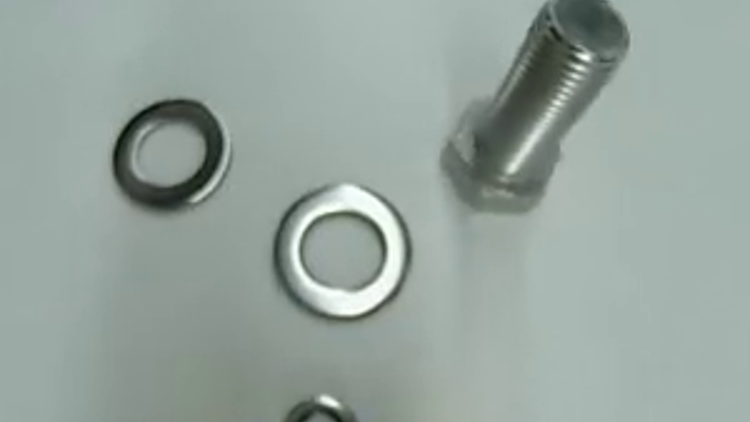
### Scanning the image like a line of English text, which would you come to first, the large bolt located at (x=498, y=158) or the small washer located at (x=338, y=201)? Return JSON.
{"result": "the small washer"}

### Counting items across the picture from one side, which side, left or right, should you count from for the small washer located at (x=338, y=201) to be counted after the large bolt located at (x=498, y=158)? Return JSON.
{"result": "right"}

